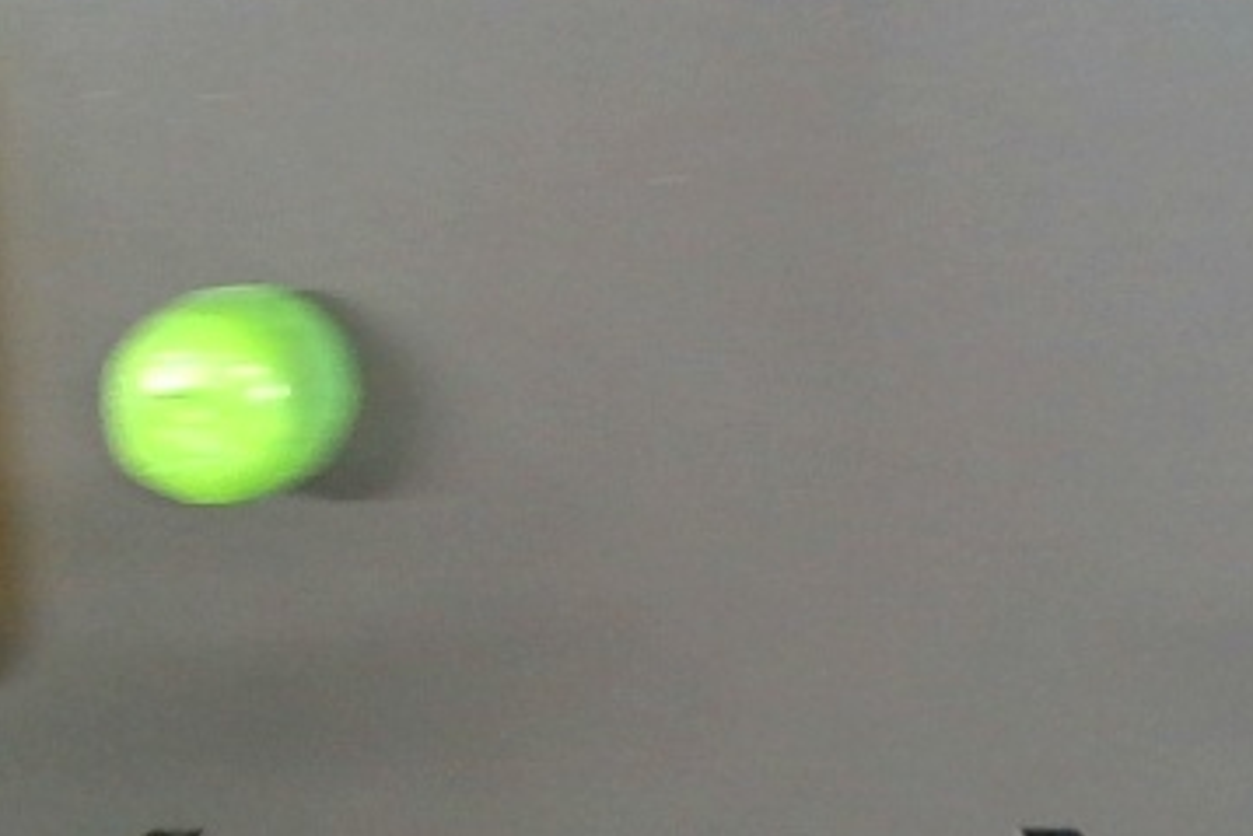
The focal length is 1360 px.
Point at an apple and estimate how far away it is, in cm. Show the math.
Location: (232, 397)
Edge pixels: (231, 288), (231, 505)
Size in the image = 505 - 288 = 217 px
Physical size ≈ 7.3 cm
Distance from the camera = focal length × physical size / size in the image = 1360 × 7.3 / 217 = 45.8 cm
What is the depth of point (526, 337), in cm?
50.1
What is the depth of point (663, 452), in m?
0.508
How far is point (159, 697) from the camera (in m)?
0.535
